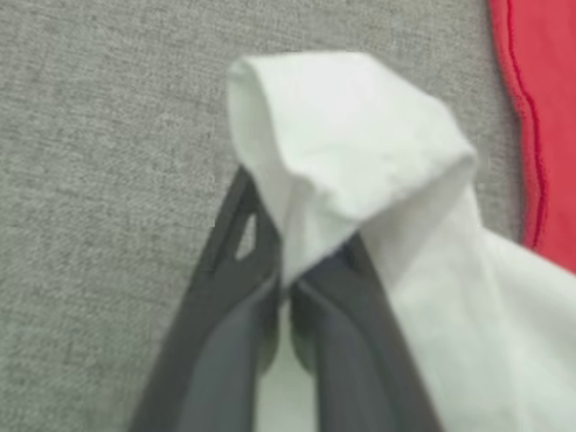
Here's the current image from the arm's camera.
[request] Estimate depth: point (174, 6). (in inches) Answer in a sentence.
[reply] The depth at point (174, 6) is 6.3 inches.
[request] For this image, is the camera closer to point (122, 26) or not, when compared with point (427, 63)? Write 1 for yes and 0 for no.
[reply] 1
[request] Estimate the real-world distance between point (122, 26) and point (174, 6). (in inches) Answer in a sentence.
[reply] Between point (122, 26) and point (174, 6), the distance is 0.6 inches.
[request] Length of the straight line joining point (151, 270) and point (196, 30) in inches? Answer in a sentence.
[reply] The actual distance between point (151, 270) and point (196, 30) is close to 2.5 inches.
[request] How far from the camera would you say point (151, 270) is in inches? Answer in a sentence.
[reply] The depth of point (151, 270) is 5.1 inches.
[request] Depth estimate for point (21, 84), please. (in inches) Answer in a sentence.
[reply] Point (21, 84) appears at a camera distance of 5.5 inches.
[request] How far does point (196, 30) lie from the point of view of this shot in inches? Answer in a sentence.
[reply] The distance between the lens and point (196, 30) is 6.3 inches.
